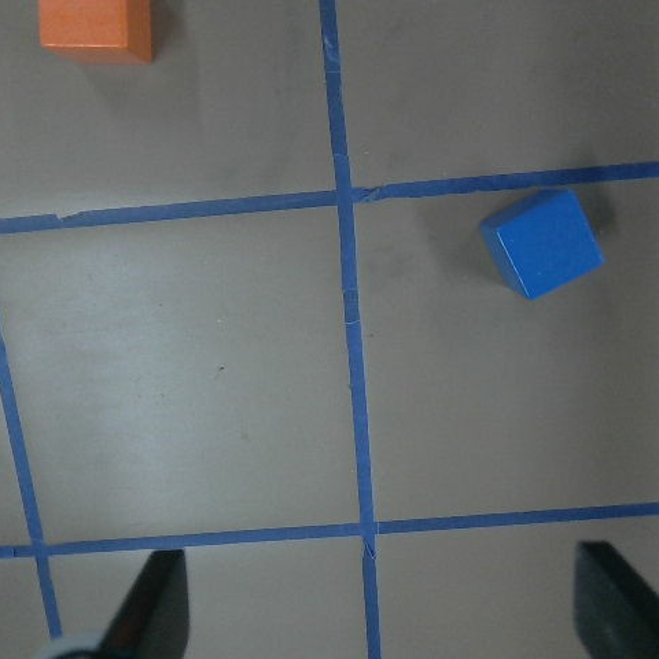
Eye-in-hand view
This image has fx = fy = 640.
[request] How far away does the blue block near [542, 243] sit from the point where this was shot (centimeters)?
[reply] 36.9
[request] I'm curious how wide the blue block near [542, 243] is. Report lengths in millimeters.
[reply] 59
